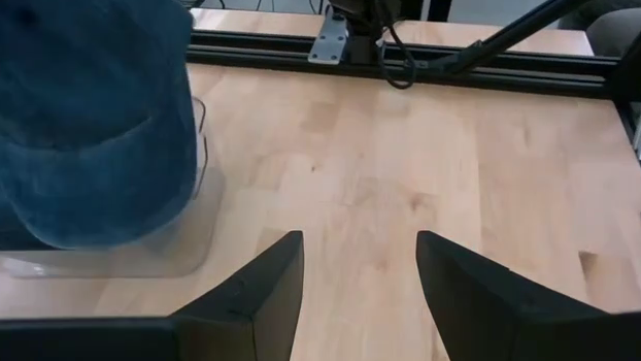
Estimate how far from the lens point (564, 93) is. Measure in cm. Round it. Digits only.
47
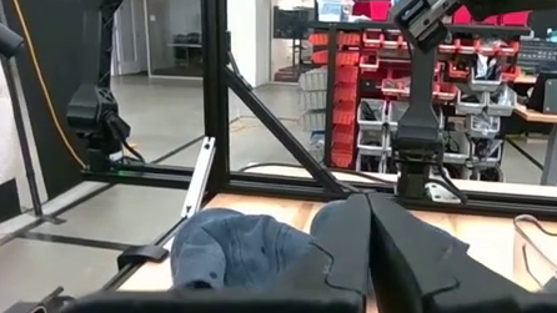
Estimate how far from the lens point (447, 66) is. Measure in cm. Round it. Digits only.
211
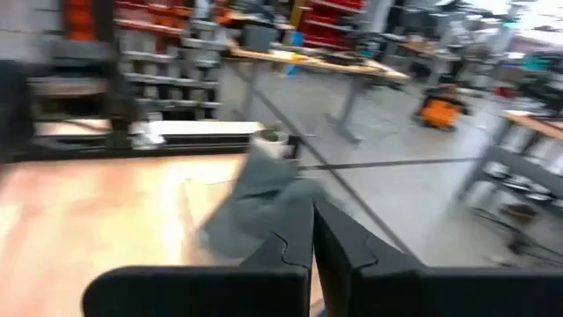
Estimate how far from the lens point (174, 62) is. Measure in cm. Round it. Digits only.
206
